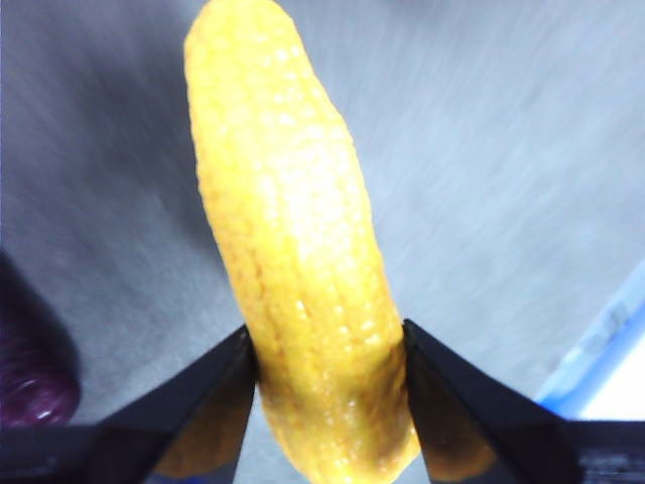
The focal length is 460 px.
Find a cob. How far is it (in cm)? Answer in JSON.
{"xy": [291, 253], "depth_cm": 9.6}
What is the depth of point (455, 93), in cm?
28.0
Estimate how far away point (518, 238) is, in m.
0.281
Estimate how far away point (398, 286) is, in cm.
26.3
